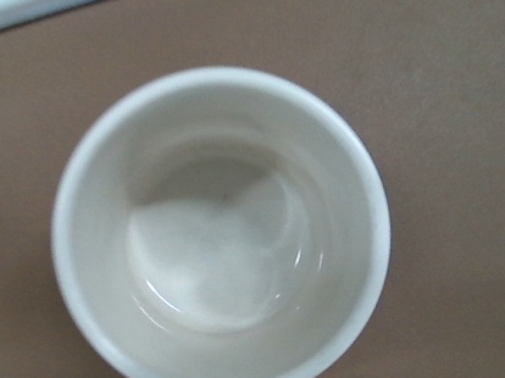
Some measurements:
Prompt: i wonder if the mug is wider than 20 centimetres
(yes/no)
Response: No

